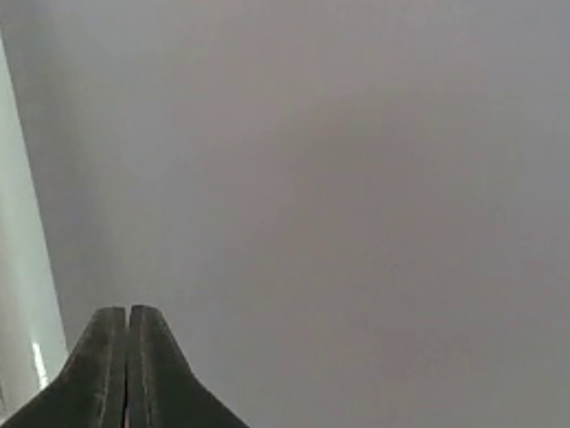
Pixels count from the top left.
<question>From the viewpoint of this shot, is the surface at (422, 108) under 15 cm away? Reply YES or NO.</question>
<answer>NO.</answer>
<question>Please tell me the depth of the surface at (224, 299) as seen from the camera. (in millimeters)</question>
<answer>253 mm from the camera.</answer>
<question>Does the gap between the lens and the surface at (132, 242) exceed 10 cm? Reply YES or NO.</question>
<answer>YES.</answer>
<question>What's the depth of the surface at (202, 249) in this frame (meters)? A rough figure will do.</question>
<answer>The depth is 0.25 m.</answer>
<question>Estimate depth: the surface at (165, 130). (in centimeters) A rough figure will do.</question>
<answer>I'd say 26 cm.</answer>
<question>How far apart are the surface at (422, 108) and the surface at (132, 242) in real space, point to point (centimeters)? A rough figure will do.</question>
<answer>It's about 12 cm.</answer>
